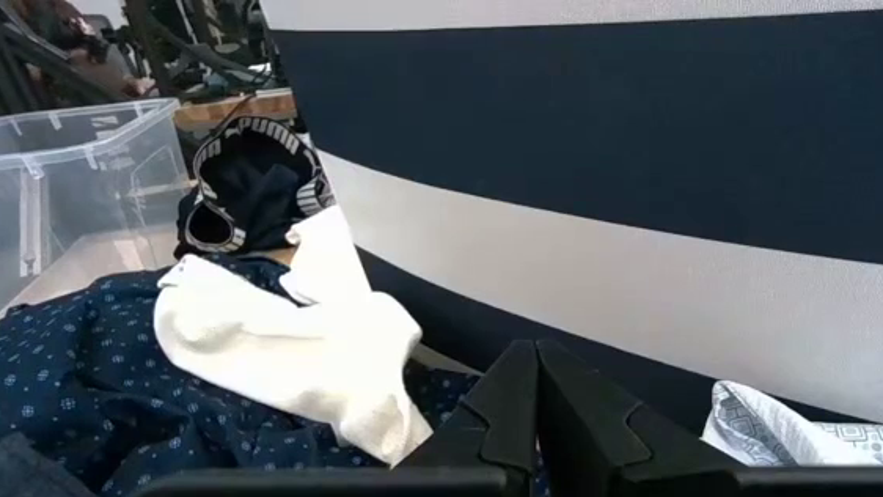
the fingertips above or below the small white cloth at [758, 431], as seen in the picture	above
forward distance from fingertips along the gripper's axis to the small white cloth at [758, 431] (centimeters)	4.3
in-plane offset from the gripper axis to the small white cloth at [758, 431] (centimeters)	7.6 to the right, 4.9 down
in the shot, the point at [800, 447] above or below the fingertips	below
